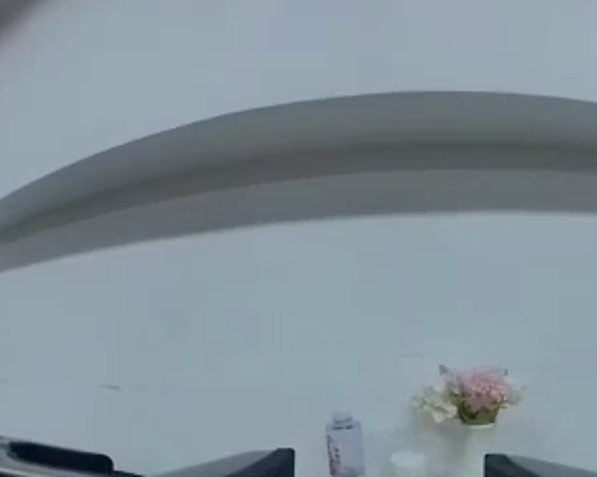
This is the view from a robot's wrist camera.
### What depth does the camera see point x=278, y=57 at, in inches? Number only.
23.8

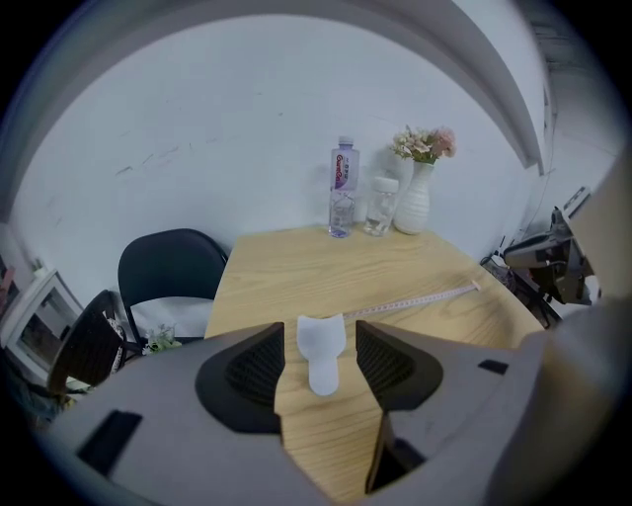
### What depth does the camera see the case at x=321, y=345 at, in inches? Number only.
6.2

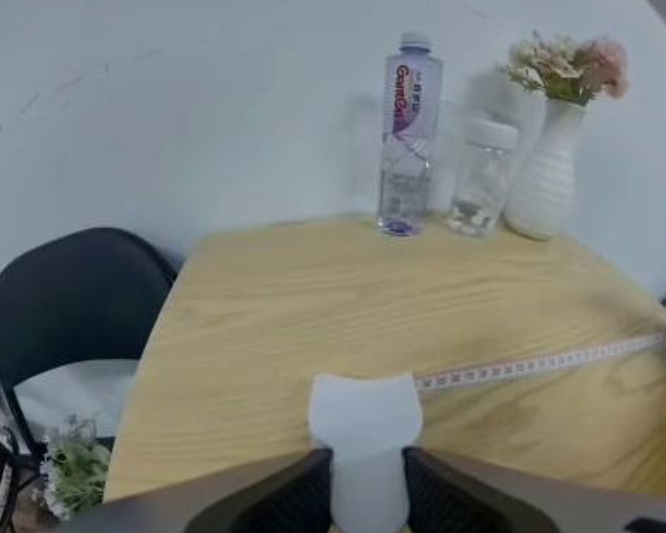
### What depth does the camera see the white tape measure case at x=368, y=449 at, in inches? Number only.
3.5

